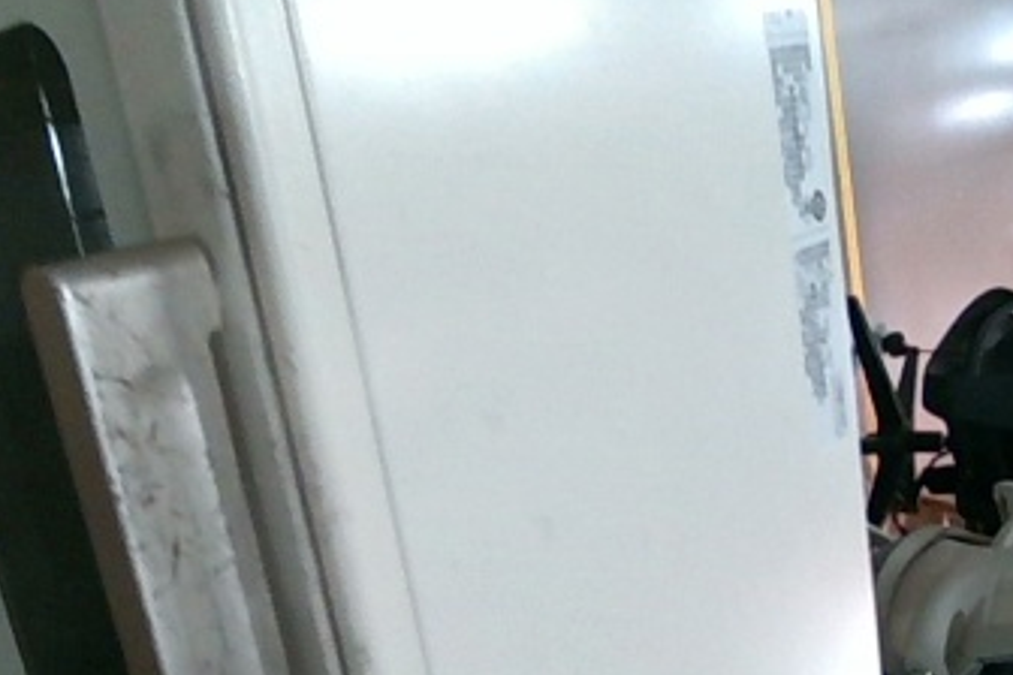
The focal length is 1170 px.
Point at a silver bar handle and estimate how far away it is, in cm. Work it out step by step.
Pixel: (194, 613)
Endpoints: (122, 637), (268, 600)
Span in pixels = √((268 - 122)² + (637 - 600)²) = 151 px
Physical span ≈ 2.4 cm
Depth = focal length × physical span / span in pixels = 1170 × 2.4 / 151 = 18.6 cm
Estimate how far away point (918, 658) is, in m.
1.657
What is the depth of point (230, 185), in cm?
18.0
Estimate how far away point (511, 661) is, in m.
0.222
